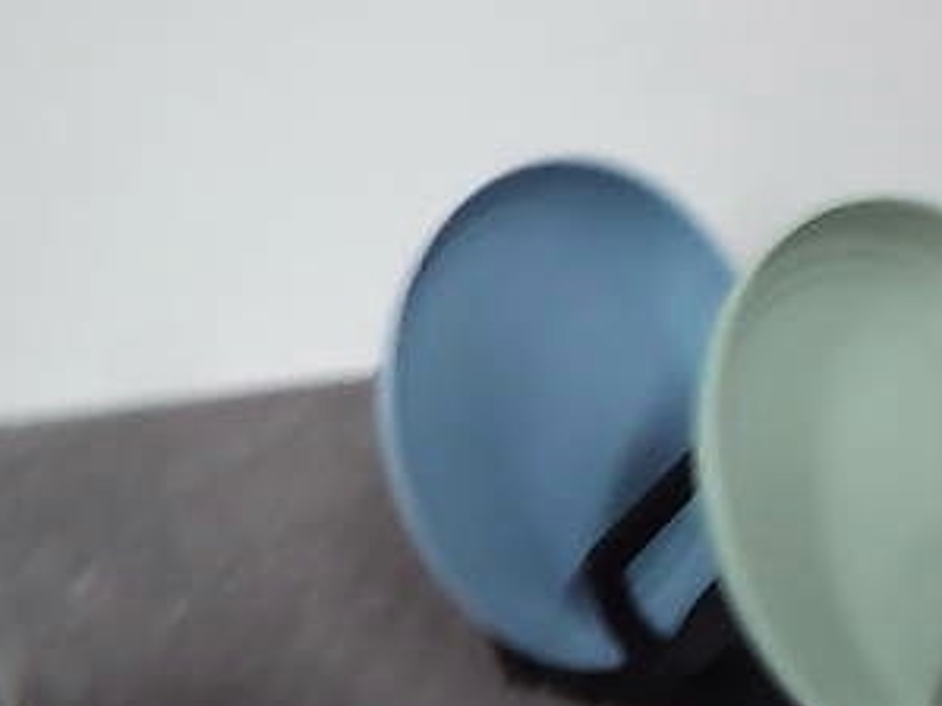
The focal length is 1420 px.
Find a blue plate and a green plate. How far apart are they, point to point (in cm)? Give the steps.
Blue plate: pixel (559, 307), depth ≈ 57.2 cm
Green plate: pixel (918, 427), depth ≈ 49.5 cm
Difference in the image plane ≈ 13.1 cm
Depth difference = 57.2 − 49.5 = 7.7 cm
Straight-line distance = √(difference in the image plane² + depth difference²) = √(13.1² + 7.7²) = 15.2 cm
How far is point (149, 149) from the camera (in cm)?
86.4
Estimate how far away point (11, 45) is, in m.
0.850
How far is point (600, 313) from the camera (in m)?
0.584
